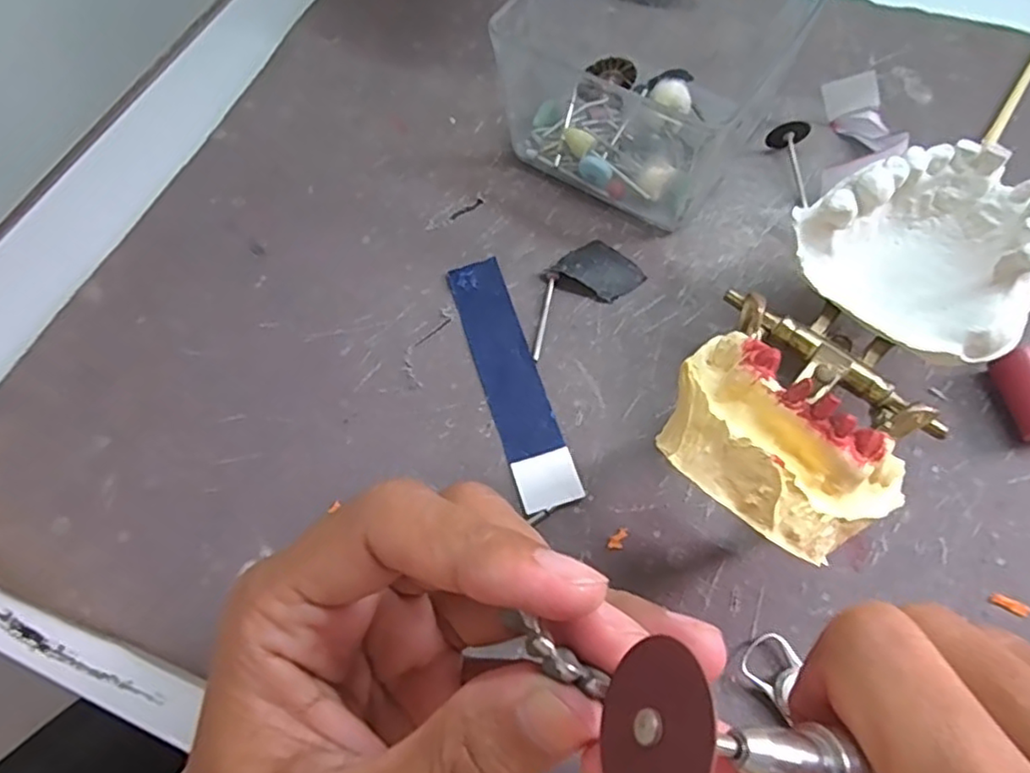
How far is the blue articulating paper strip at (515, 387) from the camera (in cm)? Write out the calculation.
Endpoints: (473, 262), (556, 507)
True span ≈ 9.5 cm
Span in the image = sqrt((556 - 473)^2 + (507 - 262)^2) = 259 px
Focal length ≈ 630 px
Depth = focal length * true span / span in the image = 630 * 9.5 / 259 = 23.1 cm
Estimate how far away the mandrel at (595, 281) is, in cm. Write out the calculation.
Endpoints: (531, 355), (643, 272)
True span ≈ 5.4 cm
Span in the image = sqrt((643 - 531)^2 + (355 - 272)^2) = 139 px
Depth = focal length * true span / span in the image = 630 * 5.4 / 139 = 24.5 cm
